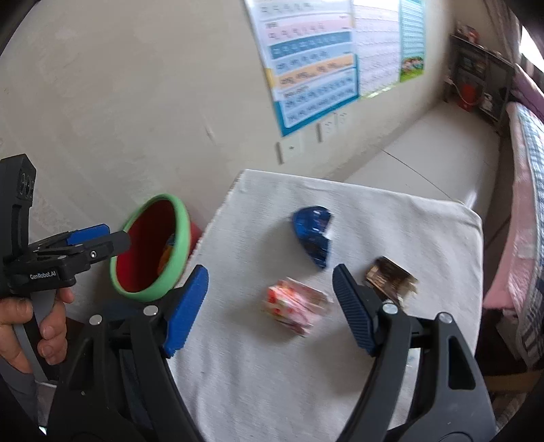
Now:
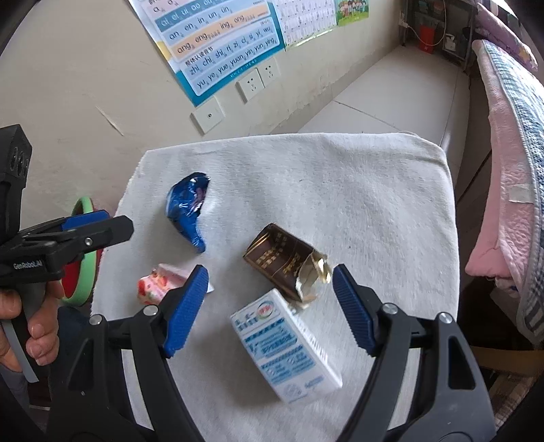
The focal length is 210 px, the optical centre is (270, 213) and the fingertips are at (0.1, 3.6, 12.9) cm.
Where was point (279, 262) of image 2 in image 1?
[388, 283]
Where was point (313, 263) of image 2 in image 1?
[409, 285]
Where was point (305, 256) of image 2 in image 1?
[404, 280]
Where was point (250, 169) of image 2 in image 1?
[359, 213]
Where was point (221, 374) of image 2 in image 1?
[327, 369]
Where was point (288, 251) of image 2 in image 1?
[393, 276]
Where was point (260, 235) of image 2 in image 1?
[374, 264]
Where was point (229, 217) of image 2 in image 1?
[343, 247]
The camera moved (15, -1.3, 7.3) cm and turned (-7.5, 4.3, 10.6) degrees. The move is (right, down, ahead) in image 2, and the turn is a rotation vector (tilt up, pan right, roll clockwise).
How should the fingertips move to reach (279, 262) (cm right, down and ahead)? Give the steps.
In image 1: (388, 283)
Lens distortion: too large to triangulate
Depth ≈ 20.0 cm
Right of the camera = (x − centre x) × depth / focal length = (279 − 270) × 20.0 / 210 = 0.9 cm
Down from the camera = (y − centre y) × depth / focal length = (262 − 213) × 20.0 / 210 = 4.7 cm
Offset = (right, down, depth) − fingertips = (0.9, 4.7, 20.0) − (0.1, 3.6, 12.9) = (0.8, 1.1, 7.1) cm
Between the fingers? no
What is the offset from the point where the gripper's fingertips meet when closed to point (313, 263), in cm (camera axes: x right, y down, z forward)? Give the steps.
In image 1: (409, 285)
Lens distortion: too large to triangulate
Depth ≈ 18.3 cm
Right of the camera ≈ 3.9 cm
Down from the camera ≈ 4.5 cm
Offset = (right, down, depth) − fingertips = (3.9, 4.5, 18.3) − (0.1, 3.6, 12.9) = (3.8, 0.9, 5.4) cm
Between the fingers? no
